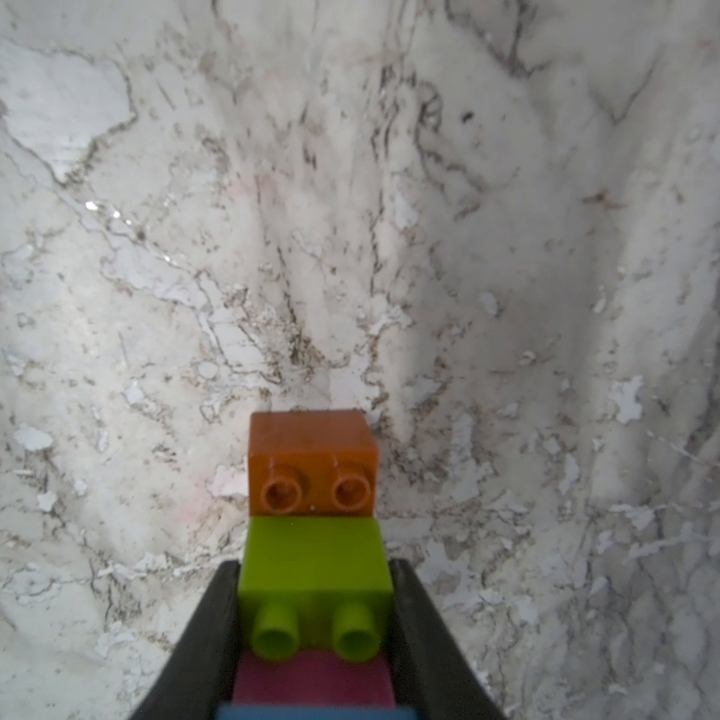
Q: Please say distance from gripper finger tip until the lego at (311, 448).
A: Approximately 31 mm
Q: Please say distance from gripper finger tip until the lime green brick.
A: Approximately 18 mm
